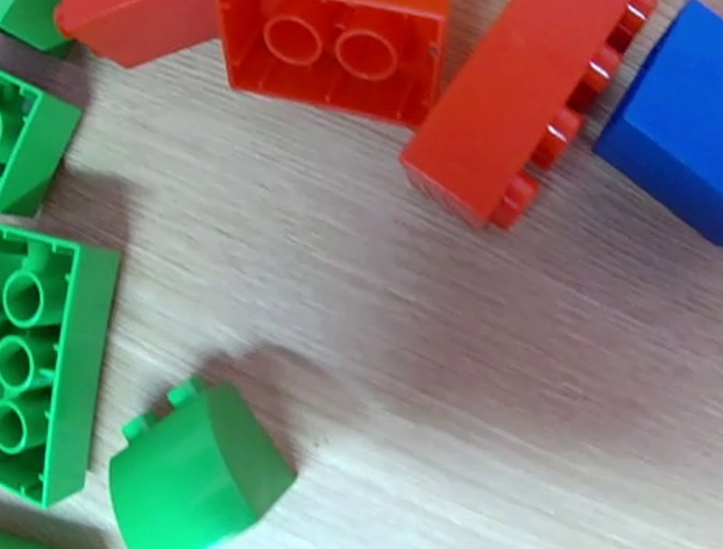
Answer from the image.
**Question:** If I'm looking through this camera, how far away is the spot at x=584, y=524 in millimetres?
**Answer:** 138 mm

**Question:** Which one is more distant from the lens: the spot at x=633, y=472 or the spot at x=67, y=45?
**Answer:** the spot at x=67, y=45

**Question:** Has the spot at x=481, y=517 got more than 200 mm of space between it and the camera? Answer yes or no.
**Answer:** no

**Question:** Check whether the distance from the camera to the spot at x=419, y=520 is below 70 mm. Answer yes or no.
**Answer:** no

